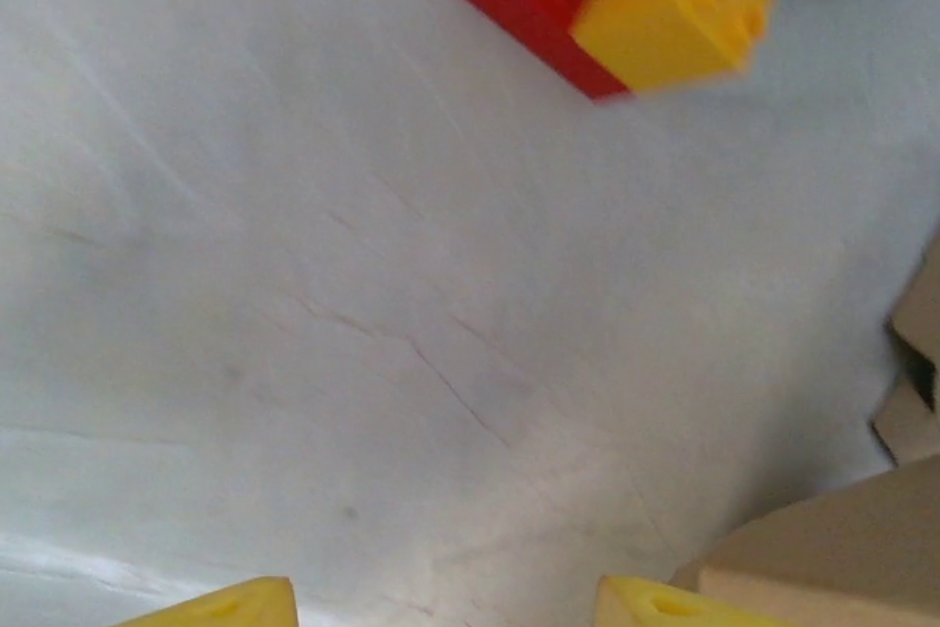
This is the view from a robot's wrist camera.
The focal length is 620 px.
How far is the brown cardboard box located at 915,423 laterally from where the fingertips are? 284 mm to the right
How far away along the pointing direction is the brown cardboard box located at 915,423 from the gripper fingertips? 249 mm
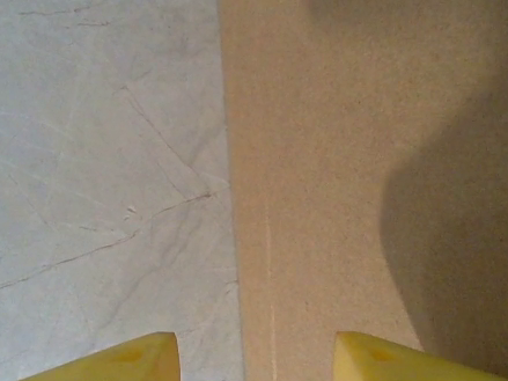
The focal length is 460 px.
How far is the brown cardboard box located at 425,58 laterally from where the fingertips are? 30 mm to the right
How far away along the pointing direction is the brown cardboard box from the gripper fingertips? 16 mm
